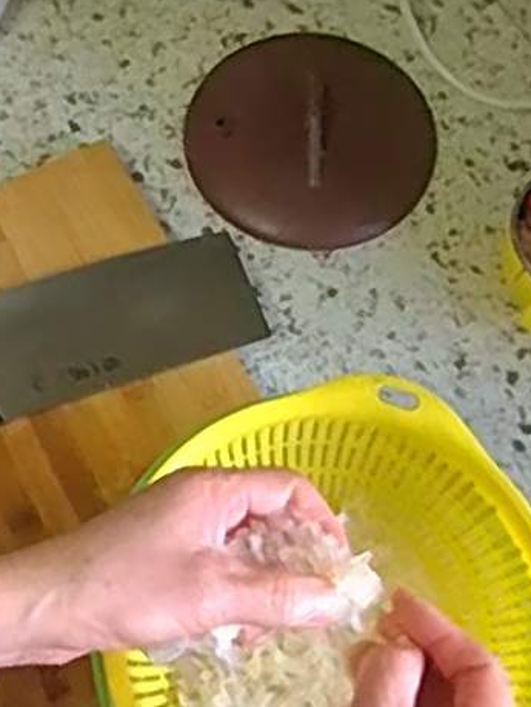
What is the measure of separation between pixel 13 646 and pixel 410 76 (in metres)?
0.511

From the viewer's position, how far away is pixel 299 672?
0.508m

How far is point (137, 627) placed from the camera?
356 mm

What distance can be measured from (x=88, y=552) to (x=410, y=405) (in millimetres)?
204

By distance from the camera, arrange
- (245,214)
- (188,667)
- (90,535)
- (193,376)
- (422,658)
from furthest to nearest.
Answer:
(245,214), (193,376), (188,667), (422,658), (90,535)

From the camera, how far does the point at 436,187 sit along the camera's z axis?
682 mm

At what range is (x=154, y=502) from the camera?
0.376 metres

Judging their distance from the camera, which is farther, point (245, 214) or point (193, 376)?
point (245, 214)

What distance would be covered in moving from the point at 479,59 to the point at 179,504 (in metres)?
0.477

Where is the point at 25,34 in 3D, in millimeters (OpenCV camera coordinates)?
(-176, -233, 710)

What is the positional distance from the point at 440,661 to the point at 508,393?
26.8 cm

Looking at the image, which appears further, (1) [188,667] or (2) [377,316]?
(2) [377,316]

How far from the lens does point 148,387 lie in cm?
59.0

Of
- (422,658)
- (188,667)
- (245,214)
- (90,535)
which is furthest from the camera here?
(245,214)

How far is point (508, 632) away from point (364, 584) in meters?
0.150

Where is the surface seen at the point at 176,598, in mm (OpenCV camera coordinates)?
(-32, 88, 356)

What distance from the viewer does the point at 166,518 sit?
0.369 meters

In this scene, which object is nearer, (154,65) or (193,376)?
(193,376)

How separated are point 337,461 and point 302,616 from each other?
16.8 cm

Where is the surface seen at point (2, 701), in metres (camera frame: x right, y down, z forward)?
(-0.140, 0.185, 0.523)

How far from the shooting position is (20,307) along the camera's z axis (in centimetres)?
60.7

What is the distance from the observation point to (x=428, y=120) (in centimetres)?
70.1

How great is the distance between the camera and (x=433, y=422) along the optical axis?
1.649ft
